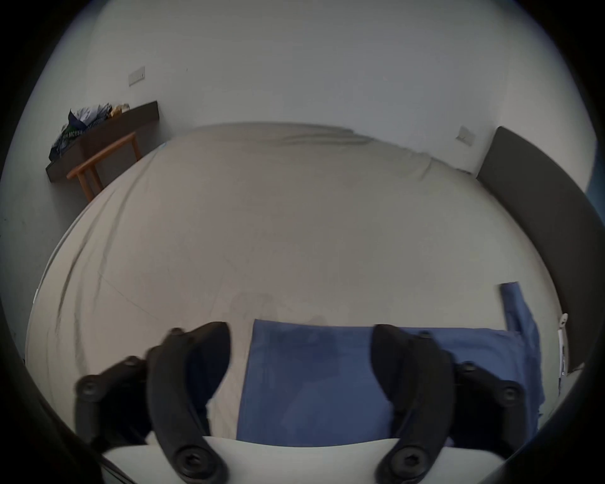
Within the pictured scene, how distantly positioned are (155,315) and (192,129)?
1.06 m

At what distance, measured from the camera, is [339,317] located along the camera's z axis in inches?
7.61

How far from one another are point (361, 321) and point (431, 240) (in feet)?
0.78

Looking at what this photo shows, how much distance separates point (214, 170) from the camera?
405 millimetres

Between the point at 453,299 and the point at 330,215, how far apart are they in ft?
0.85

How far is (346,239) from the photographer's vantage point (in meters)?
0.28

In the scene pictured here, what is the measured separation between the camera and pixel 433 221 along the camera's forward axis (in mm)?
349

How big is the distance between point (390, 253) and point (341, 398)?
0.22m

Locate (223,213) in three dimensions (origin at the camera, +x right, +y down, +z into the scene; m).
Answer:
(-0.140, -0.052, 0.294)

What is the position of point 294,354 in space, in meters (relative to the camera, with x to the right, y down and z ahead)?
(-0.008, 0.118, 0.167)

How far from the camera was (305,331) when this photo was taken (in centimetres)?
18.1

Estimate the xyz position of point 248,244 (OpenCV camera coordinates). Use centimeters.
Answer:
(-7.8, 0.3, 25.3)

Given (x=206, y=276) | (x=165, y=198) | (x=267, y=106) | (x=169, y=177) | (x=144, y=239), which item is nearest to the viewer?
(x=206, y=276)

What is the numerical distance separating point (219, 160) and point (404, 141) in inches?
39.72

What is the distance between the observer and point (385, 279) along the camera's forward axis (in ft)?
0.77

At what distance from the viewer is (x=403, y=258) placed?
26.3 cm

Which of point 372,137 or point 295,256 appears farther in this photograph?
point 372,137

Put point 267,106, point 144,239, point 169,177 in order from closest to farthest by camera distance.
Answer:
point 144,239 < point 169,177 < point 267,106

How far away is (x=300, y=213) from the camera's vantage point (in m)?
0.31

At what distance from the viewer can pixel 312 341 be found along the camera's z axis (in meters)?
0.18

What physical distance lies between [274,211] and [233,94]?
0.90 m

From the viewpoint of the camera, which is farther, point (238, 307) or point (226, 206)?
point (226, 206)

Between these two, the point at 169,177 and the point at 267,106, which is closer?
the point at 169,177
